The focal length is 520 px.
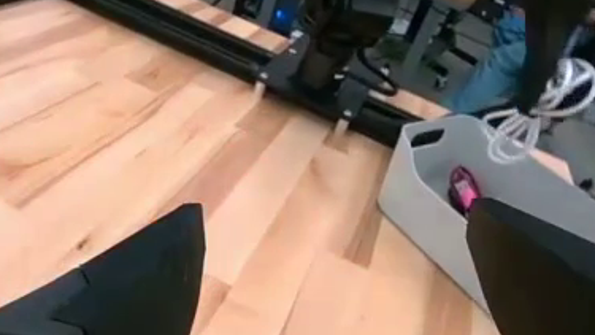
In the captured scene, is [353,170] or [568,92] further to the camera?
[353,170]

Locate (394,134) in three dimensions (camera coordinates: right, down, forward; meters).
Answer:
(0.113, -0.040, 0.604)

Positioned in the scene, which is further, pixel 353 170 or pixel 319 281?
pixel 353 170

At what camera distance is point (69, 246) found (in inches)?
13.68

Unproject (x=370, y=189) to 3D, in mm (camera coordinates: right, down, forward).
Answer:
(73, 22, 523)

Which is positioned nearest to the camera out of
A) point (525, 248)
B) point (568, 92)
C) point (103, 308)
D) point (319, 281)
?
point (103, 308)

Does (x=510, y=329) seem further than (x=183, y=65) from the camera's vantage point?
No

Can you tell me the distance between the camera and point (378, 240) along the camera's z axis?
464 mm

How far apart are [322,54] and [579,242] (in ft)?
1.703

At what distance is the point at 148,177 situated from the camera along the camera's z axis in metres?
0.429

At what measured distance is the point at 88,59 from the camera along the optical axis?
0.546m

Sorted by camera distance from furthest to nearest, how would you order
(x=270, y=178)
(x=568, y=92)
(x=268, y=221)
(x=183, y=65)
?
1. (x=183, y=65)
2. (x=270, y=178)
3. (x=268, y=221)
4. (x=568, y=92)

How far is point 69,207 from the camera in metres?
0.374

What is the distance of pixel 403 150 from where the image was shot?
453 millimetres

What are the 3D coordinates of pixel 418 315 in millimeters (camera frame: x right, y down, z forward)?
(93, 113, 406)

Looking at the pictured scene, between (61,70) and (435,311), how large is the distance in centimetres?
42.0

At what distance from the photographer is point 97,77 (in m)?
0.523

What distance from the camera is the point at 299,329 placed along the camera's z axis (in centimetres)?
35.8

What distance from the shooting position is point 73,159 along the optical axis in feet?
1.360

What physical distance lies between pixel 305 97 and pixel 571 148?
2.687 m

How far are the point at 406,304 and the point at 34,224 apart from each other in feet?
0.924

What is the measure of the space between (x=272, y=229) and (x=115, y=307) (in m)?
0.365

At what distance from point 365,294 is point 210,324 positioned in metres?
0.128
